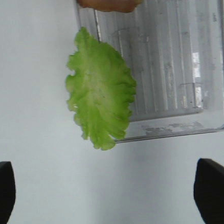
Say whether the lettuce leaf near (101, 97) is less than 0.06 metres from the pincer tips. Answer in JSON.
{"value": false}
